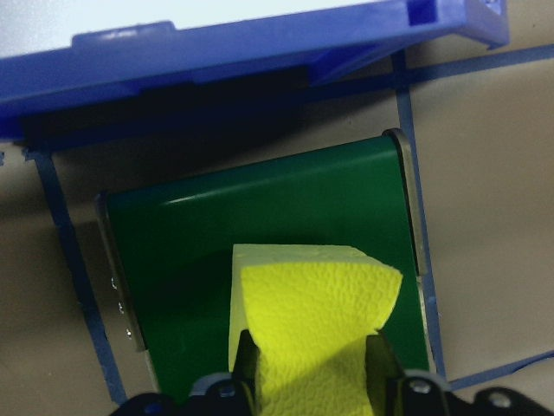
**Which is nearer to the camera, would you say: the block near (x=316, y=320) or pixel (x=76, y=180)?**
block near (x=316, y=320)

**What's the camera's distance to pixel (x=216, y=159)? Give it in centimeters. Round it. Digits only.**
26

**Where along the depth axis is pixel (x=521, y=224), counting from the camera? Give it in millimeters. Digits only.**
309

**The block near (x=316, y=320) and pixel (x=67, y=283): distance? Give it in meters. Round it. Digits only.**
0.19

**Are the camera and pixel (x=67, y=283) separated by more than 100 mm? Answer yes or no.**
yes

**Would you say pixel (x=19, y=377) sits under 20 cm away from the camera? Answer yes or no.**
no

